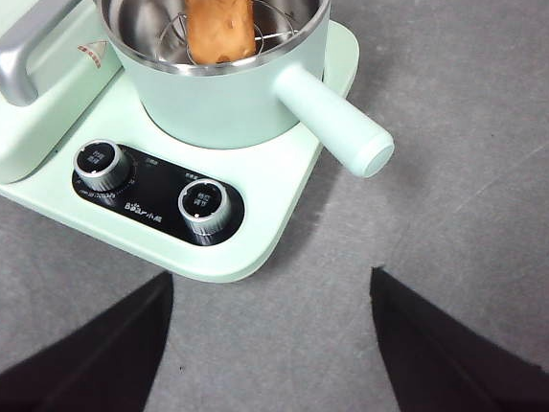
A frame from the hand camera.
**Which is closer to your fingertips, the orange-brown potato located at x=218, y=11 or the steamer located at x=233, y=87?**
steamer

